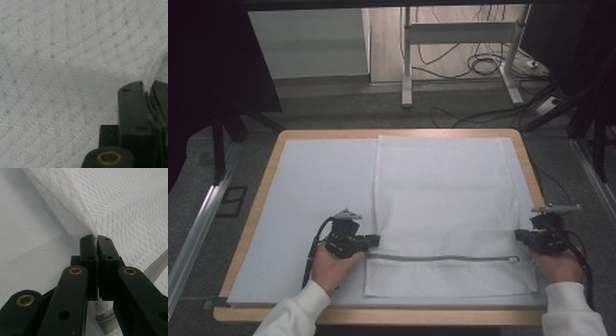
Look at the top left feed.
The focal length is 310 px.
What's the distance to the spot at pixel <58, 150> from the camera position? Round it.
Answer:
0.12 metres
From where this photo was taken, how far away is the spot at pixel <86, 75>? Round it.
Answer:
0.12 metres
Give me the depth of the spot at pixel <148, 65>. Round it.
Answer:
0.12 metres
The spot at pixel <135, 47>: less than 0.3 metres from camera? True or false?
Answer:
true
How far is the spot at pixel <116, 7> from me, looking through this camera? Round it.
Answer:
0.14 metres
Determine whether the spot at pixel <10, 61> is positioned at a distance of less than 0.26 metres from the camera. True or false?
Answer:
true
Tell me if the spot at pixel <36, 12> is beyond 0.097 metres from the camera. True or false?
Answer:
true
